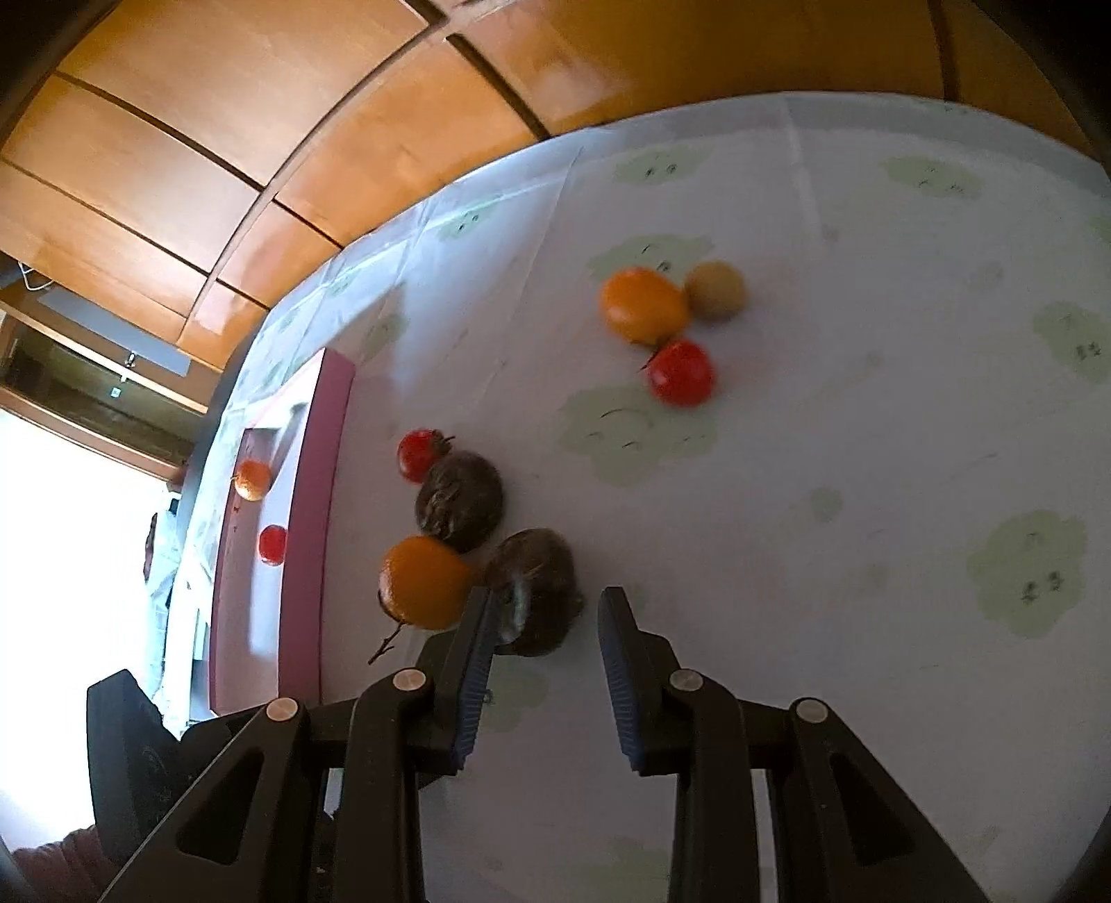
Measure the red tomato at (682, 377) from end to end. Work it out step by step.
True size ~ 2.5 cm
Edge pixels: (659, 351), (704, 401)
Size in the image = sqrt((704 - 659)**2 + (401 - 351)**2) = 67 px
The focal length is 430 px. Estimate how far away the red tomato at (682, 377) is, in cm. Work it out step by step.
Distance = focal length * true size / size in the image = 430 * 2.5 / 67 = 16.0 cm
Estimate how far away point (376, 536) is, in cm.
22.9
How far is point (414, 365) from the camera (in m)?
0.263
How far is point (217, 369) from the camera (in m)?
1.197
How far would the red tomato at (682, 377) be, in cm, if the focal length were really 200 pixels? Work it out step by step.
Distance = focal length * true size / size in the image = 200 * 2.5 / 67 = 7.5 cm
